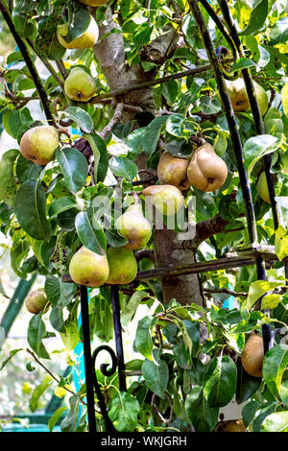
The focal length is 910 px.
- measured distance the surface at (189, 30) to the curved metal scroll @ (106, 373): 2.0 feet
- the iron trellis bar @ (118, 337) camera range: 5.0 feet
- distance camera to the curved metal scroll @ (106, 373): 5.1 feet
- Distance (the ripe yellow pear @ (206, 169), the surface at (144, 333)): 0.9 feet
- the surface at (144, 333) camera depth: 4.6 feet
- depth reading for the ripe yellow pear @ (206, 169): 4.7 feet
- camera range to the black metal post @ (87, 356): 4.9 feet
